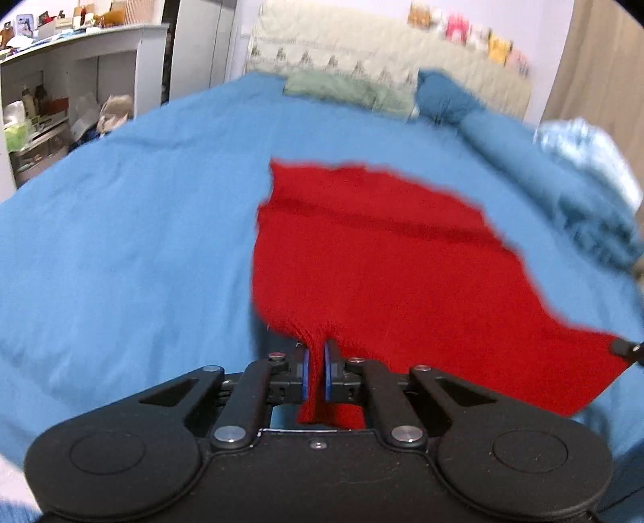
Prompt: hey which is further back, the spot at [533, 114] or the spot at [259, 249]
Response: the spot at [533, 114]

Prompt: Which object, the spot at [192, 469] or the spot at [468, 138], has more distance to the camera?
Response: the spot at [468, 138]

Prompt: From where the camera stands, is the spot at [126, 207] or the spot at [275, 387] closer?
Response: the spot at [275, 387]

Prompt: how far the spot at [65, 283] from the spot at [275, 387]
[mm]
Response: approximately 273mm

